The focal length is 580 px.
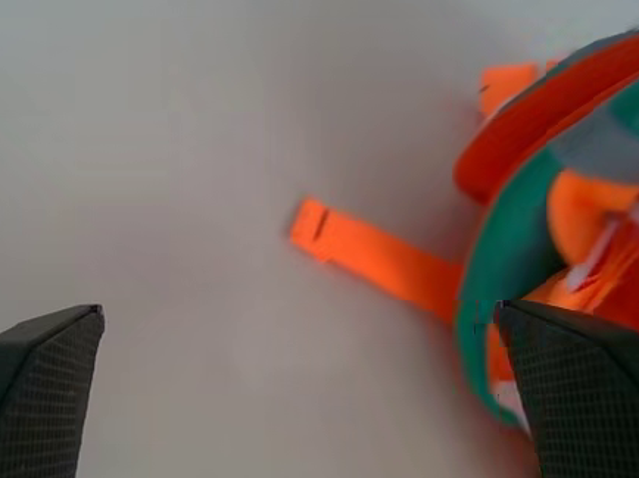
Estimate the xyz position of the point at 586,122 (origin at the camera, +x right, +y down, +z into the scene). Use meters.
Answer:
(0.075, -0.033, 0.176)

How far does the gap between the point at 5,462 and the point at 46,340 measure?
1.7 centimetres

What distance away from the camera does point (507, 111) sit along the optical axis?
21.4 cm

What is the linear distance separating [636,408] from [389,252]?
16.1 centimetres

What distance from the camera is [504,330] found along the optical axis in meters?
0.105

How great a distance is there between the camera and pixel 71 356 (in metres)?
0.082

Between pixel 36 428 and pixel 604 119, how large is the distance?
0.163m

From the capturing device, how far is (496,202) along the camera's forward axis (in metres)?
0.197

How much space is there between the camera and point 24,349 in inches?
2.67

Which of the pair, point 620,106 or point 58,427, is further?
point 620,106

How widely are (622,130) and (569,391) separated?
0.358ft

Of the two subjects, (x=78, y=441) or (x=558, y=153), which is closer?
(x=78, y=441)

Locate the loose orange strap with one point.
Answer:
(373,259)

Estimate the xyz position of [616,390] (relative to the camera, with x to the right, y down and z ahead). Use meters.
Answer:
(0.036, 0.018, 0.073)

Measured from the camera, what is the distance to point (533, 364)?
9.3 cm

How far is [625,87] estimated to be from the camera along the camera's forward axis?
0.552 ft

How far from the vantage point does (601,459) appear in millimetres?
76

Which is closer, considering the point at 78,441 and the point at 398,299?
the point at 78,441
